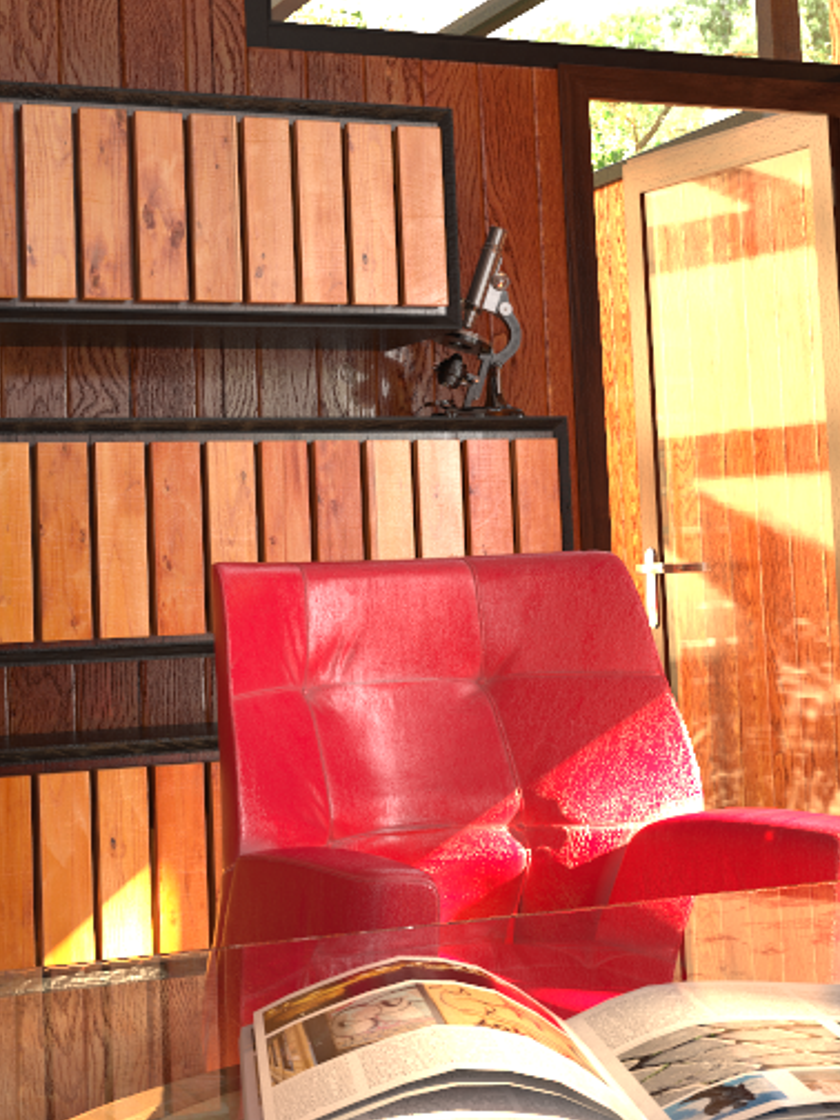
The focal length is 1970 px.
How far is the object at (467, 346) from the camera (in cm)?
352.9
